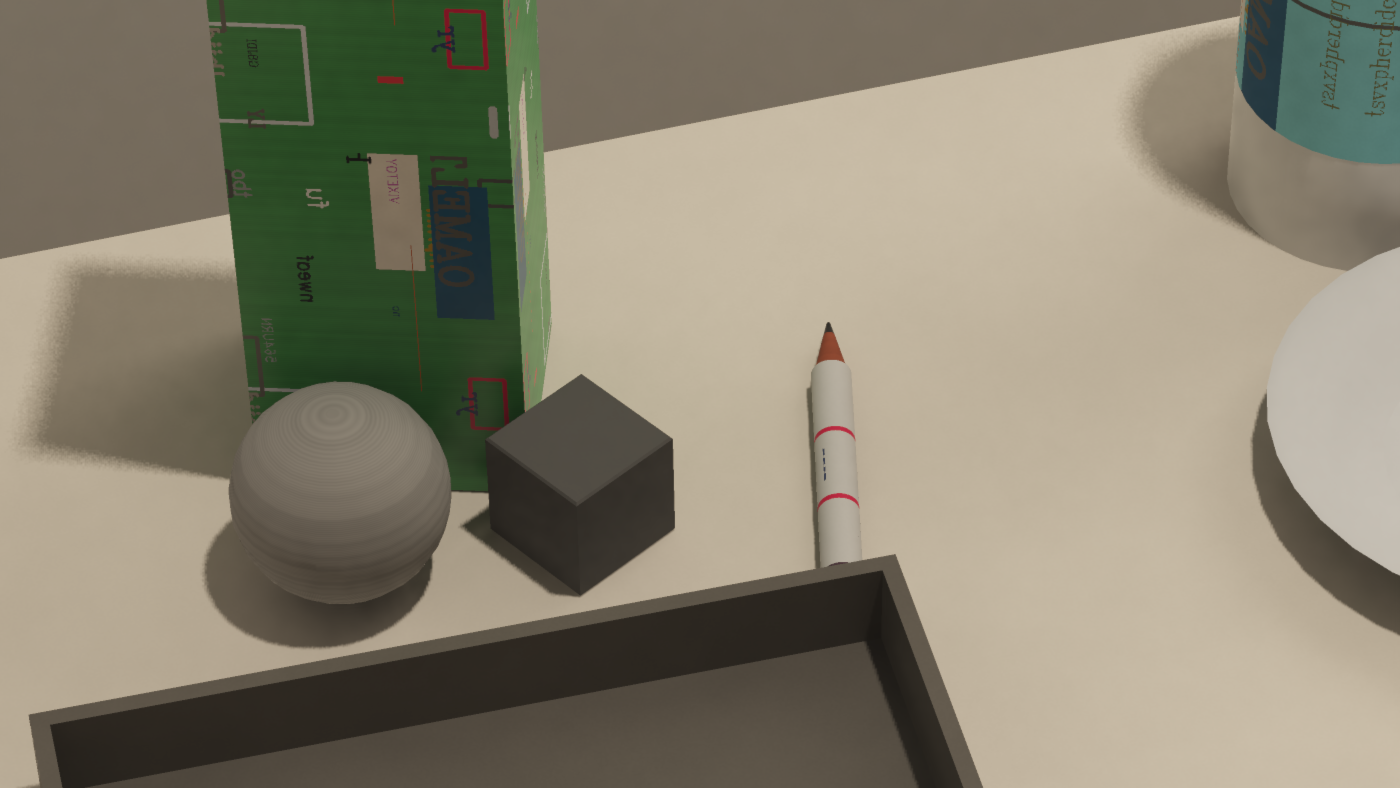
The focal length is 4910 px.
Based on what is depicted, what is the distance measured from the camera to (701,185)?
1.380m

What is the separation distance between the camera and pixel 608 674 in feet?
4.055

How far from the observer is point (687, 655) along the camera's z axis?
4.062 feet

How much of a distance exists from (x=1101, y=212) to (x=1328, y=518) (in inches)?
5.86

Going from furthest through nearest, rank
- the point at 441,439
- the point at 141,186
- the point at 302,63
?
the point at 141,186, the point at 441,439, the point at 302,63

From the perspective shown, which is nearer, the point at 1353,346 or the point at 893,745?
the point at 893,745

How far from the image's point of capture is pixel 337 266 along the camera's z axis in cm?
124.0

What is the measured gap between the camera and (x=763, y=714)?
123.3cm

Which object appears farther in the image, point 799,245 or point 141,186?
point 141,186

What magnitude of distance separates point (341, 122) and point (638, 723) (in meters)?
0.168

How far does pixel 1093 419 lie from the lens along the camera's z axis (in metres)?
1.311

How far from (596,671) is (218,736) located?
0.096 m

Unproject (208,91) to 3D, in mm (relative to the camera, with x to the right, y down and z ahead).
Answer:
(-166, -102, 1659)

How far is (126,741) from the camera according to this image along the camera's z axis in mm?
1211

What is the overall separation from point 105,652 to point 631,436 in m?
0.145

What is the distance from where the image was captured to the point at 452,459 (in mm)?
1286

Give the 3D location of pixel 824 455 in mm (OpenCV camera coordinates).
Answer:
(33, 16, 1288)

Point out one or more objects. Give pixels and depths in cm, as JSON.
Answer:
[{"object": "ball", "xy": [340, 493], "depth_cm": 122.7}]
